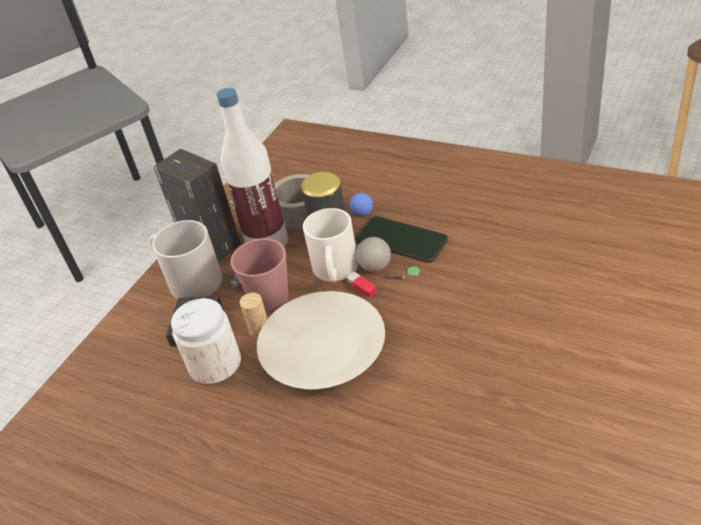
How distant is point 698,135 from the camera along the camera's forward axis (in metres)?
2.572

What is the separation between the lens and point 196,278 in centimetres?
123.7

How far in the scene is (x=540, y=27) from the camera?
3280 millimetres

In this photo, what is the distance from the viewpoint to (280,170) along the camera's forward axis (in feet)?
4.964

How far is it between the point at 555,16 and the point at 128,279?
59.25 inches

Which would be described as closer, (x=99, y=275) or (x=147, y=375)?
(x=147, y=375)

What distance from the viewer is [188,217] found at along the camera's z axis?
4.230 ft

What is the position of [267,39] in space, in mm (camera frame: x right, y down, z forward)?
(-386, -1044, 3549)

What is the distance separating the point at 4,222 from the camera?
273.8cm

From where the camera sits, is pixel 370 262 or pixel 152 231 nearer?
pixel 370 262

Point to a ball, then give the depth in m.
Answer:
[373, 254], 1.221 m

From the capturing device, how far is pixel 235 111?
3.816 ft

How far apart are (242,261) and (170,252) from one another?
15.2 centimetres

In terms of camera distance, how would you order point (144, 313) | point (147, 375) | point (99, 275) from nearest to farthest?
point (147, 375)
point (144, 313)
point (99, 275)

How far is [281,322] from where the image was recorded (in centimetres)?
118.1

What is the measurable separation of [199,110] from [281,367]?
2233 mm

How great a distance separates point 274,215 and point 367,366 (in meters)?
0.341

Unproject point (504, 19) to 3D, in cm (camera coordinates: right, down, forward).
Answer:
(68.3, -108.1, 338.0)

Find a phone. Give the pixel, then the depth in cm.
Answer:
(405, 238), 129.8 cm
